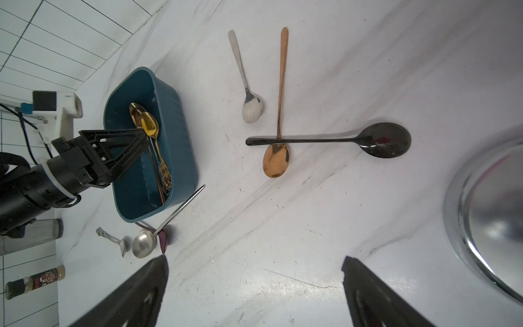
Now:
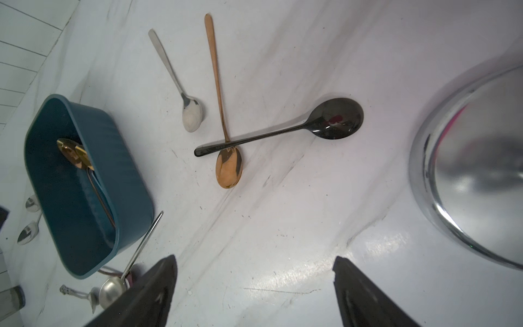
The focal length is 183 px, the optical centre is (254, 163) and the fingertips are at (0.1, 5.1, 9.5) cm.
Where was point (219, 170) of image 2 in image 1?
[268, 160]
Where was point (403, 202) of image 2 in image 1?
[433, 228]
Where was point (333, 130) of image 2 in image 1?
[378, 150]
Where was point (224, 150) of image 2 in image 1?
[274, 145]
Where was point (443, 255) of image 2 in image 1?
[463, 285]
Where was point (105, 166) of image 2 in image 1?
[172, 135]
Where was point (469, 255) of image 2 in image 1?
[490, 291]
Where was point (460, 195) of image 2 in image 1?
[492, 239]
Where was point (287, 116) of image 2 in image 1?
[339, 128]
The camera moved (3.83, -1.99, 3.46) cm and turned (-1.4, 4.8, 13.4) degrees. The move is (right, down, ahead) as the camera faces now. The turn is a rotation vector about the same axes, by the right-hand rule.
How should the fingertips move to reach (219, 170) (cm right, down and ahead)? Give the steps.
In image 1: (268, 160)
Lens distortion: small
Corrected for the turn = (268, 160) rotated by (1.4, -4.8, -13.4) degrees = (251, 154)
Disparity in x = 251 − 219 = 32 px
Pixels from centre = 251 − 254 = -3 px
Depth = (focal length × move right − pixels from centre × move ahead) / disparity = (183 × 3.83 − (-3) × 3.46) / 32 = (700.89 − (-10.38)) / 32 = 711.27 / 32 = 22.2 cm
Right of the camera ≈ -4.1 cm
Down from the camera ≈ 0.8 cm
Offset = (right, down, depth) − fingertips = (-4.1, 0.8, 22.2) − (0.1, 5.1, 9.5) = (-4.2, -4.3, 12.7) cm
Between the fingers? no
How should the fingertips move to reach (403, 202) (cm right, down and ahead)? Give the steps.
In image 1: (433, 228)
Lens distortion: small, but non-square pixels can throw off triangulation
Estimated depth ≈ 17.7 cm
Right of the camera ≈ 14.5 cm
Down from the camera ≈ 3.5 cm
Offset = (right, down, depth) − fingertips = (14.5, 3.5, 17.7) − (0.1, 5.1, 9.5) = (14.4, -1.6, 8.2) cm
Between the fingers? no
